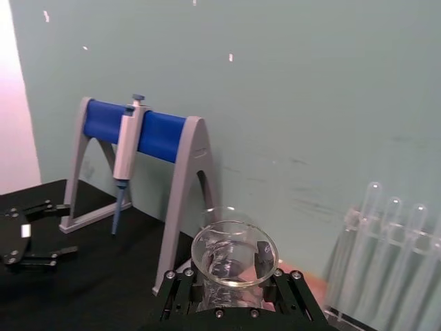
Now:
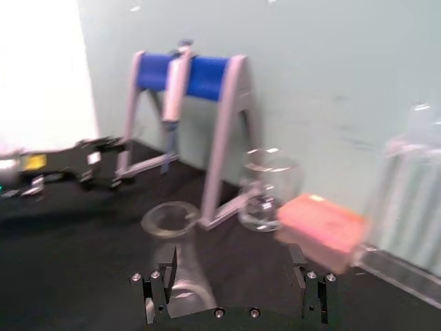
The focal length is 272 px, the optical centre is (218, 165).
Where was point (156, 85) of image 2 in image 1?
[105, 136]
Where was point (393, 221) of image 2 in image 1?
[352, 286]
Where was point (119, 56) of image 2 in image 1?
[67, 94]
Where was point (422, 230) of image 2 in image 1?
[380, 296]
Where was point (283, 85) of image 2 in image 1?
[240, 143]
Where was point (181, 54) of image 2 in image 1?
[132, 109]
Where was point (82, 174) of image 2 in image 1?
[7, 256]
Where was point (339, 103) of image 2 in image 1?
[296, 166]
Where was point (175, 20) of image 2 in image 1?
[128, 66]
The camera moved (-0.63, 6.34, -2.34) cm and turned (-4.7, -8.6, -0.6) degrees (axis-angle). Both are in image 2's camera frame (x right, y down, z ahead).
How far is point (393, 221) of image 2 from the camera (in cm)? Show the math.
Same point in image 1: (352, 286)
Lens distortion: small
Without the rotation = (352, 286) rotated by (4.7, 8.6, 0.6) degrees = (400, 271)
Shift in y = 271 - 221 = 50 px
Pixels from centre = 271 - 165 = 106 px
Depth = (focal length · move down - pixels from centre · move ahead) / shift = (272 · 6.34 - 106 · (-2.34)) / 50 = (1724.48 - (-248.04)) / 50 = 1972.52 / 50 = 39.5 cm
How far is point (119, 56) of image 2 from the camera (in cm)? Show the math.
Same point in image 1: (67, 94)
Lens distortion: small
Without the rotation = (67, 94) rotated by (4.7, 8.6, 0.6) degrees = (115, 74)
Shift in y = 74 - 56 = 18 px
Pixels from centre = 74 - 165 = -91 px
Depth = (focal length · move down - pixels from centre · move ahead) / shift = (272 · 6.34 - (-91) · (-2.34)) / 18 = (1724.48 - 212.94) / 18 = 1511.54 / 18 = 84.0 cm
